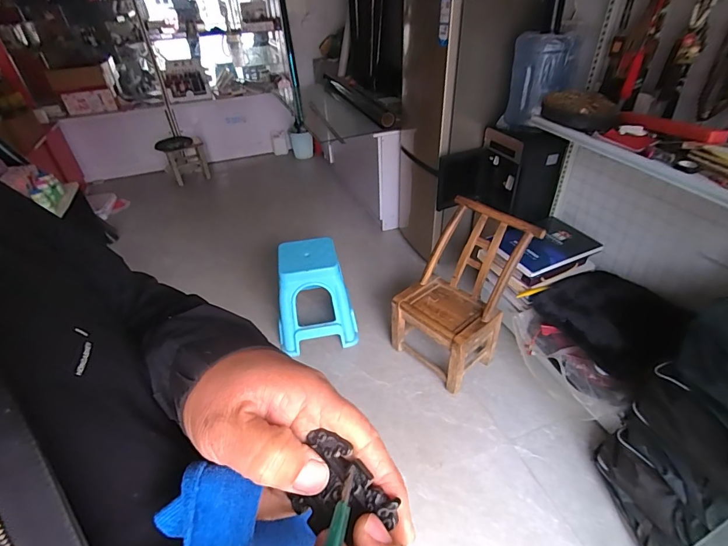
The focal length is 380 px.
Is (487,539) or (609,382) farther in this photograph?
(609,382)

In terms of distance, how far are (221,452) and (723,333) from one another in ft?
3.982

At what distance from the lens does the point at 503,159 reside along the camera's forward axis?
6.402ft

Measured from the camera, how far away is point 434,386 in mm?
1760

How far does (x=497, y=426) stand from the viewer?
160.9 centimetres

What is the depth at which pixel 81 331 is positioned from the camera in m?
0.226

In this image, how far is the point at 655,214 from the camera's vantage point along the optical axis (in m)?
1.570

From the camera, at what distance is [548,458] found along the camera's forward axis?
1480 mm

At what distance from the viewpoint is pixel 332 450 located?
0.200 m

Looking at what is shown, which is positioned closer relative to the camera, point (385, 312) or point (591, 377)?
point (591, 377)

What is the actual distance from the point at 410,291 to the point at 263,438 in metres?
1.652

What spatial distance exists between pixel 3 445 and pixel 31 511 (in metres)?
0.027

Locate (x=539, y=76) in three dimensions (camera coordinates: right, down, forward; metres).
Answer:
(0.762, -0.850, 1.664)

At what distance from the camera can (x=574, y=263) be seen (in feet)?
5.757

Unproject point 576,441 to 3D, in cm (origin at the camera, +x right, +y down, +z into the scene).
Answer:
(83.6, 66.3, 151.4)

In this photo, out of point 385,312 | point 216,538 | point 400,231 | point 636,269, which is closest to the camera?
point 216,538

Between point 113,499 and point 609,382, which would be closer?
point 113,499

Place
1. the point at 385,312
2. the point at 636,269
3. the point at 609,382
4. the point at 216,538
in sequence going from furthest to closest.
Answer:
1. the point at 385,312
2. the point at 636,269
3. the point at 609,382
4. the point at 216,538

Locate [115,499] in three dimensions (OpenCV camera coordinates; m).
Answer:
(-0.123, 0.112, 0.190)

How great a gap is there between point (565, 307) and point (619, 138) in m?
0.662

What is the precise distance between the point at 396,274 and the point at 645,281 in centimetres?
130.4

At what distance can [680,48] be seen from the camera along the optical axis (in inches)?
46.89

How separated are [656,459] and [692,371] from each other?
33.1cm
